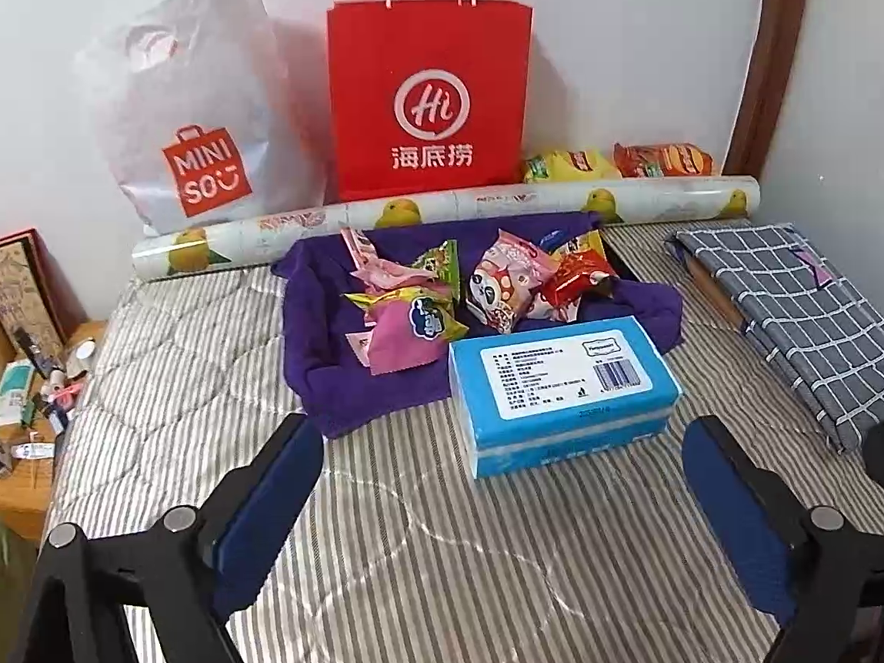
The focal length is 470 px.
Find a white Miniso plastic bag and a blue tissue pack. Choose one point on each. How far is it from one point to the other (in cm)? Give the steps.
White Miniso plastic bag: pixel (204, 123), depth ≈ 39.9 cm
Blue tissue pack: pixel (558, 393), depth ≈ 31.6 cm
Difference across the image ≈ 42.4 cm
Depth difference = 39.9 - 31.6 = 8.3 cm
Straight-line distance = sqrt(difference across the image^2 + depth difference^2) = sqrt(42.4^2 + 8.3^2) = 43.2 cm
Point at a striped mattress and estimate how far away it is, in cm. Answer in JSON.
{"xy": [435, 563], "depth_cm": 26.6}
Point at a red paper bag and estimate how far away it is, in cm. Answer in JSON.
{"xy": [427, 92], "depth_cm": 48.8}
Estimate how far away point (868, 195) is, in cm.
55.1
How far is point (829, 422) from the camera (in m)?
0.347
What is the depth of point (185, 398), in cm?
34.3
